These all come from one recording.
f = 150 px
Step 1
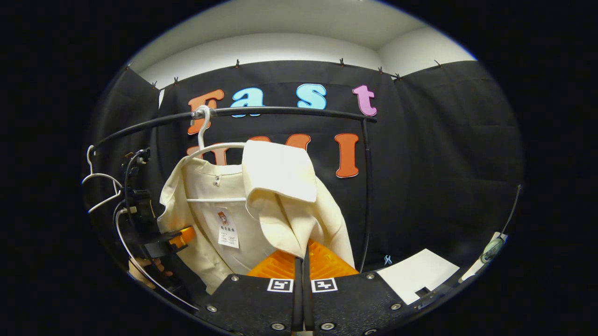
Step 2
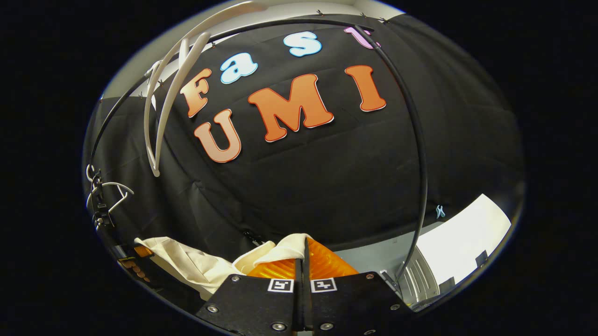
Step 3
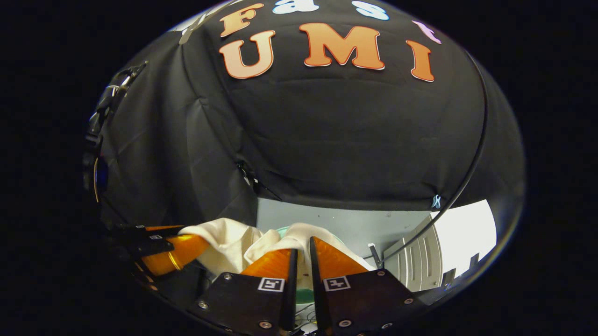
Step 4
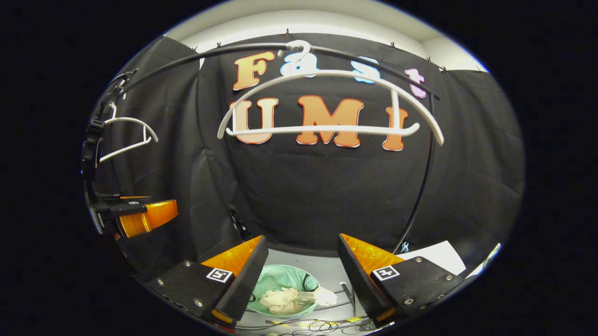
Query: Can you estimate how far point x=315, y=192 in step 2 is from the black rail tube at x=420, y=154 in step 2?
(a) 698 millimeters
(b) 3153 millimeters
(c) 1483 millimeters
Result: a
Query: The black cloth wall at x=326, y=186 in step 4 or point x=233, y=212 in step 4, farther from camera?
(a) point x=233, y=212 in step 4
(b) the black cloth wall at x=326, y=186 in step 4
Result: a
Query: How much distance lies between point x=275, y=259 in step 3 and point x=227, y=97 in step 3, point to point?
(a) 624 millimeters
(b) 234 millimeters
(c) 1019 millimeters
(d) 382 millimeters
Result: c
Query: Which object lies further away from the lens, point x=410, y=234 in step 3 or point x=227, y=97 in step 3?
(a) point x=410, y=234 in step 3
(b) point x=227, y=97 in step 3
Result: b
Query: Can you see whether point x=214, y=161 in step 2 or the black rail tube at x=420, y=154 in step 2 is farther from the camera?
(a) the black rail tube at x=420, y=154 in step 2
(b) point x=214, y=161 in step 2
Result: b
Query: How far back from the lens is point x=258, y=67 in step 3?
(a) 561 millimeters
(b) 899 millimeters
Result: a
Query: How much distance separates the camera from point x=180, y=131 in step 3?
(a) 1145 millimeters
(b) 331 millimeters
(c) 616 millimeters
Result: c
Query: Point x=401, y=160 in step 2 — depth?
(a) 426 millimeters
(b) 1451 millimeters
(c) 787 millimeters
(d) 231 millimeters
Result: c
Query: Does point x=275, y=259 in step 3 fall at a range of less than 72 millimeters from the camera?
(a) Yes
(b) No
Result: b
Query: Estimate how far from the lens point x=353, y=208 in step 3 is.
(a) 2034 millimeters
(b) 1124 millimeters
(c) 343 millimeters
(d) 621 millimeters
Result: b
